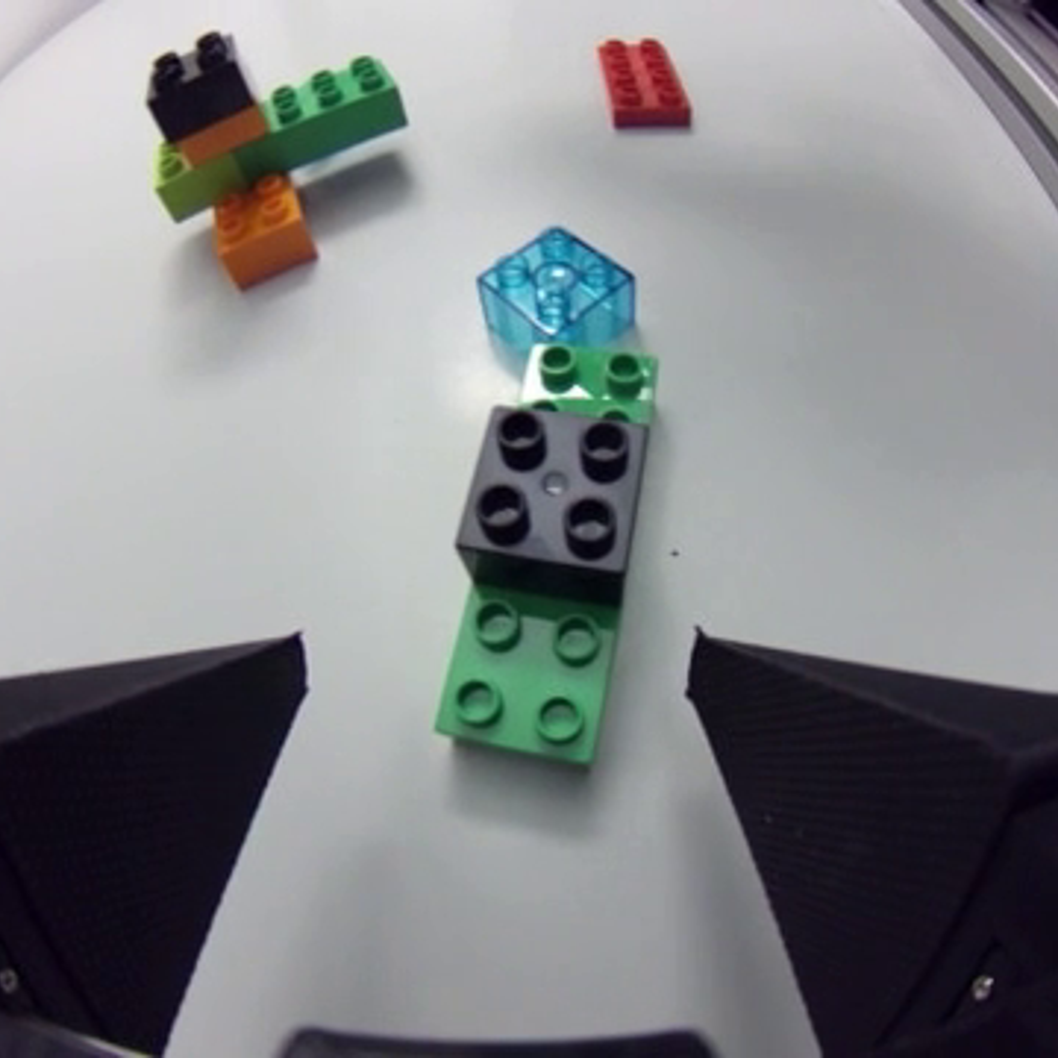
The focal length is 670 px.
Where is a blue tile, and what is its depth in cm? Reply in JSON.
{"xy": [553, 292], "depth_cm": 17.0}
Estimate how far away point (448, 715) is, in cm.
12.1
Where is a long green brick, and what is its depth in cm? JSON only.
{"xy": [192, 186], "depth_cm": 20.7}
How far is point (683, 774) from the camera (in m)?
0.128
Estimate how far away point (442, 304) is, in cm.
20.0
